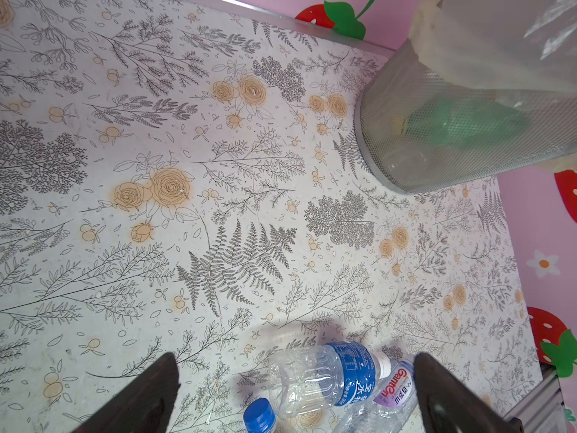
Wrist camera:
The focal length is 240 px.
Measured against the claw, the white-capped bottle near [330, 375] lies right.
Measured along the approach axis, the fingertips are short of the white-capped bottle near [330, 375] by 10.7cm.
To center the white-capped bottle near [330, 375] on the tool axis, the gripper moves 3.4cm right and 17.2cm down.
